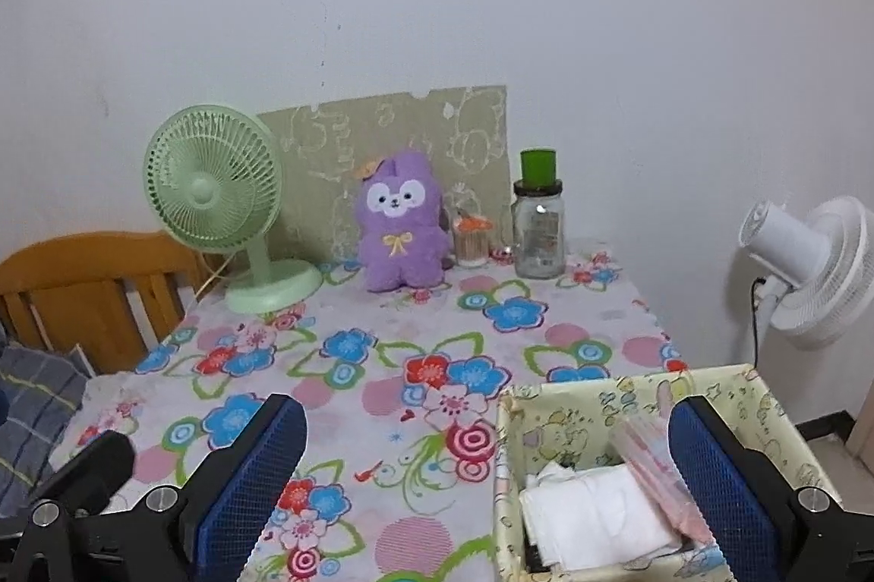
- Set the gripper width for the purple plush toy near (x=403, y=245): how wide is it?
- 126 mm
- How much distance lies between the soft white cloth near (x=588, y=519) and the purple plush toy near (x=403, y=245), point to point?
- 507 mm
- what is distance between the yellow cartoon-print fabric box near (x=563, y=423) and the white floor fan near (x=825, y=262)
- 614 mm
